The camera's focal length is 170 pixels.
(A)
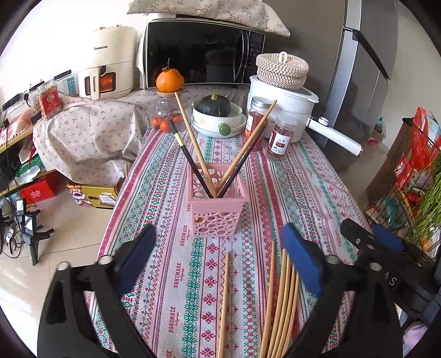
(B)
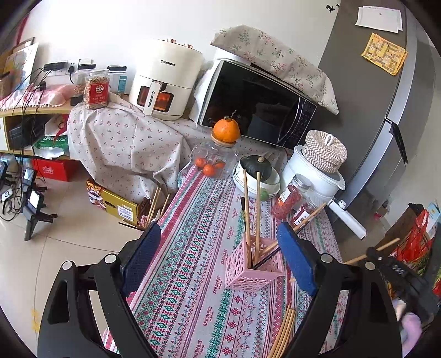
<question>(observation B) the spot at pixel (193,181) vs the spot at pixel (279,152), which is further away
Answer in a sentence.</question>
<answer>That would be the spot at pixel (279,152).</answer>
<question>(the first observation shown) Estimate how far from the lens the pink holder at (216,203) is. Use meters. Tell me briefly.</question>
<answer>0.213 metres from the camera.</answer>
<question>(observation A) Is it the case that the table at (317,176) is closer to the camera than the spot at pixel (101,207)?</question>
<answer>yes</answer>
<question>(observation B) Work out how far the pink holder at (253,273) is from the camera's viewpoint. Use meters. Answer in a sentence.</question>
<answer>It's about 0.241 metres away.</answer>
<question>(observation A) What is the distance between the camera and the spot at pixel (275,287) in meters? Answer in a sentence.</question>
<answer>It's about 0.215 metres away.</answer>
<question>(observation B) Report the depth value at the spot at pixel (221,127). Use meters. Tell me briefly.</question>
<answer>About 0.486 metres.</answer>
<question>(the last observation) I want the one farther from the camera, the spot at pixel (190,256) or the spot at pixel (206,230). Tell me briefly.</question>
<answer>The spot at pixel (206,230), I'd say.</answer>
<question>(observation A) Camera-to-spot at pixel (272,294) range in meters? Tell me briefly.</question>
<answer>0.203 metres.</answer>
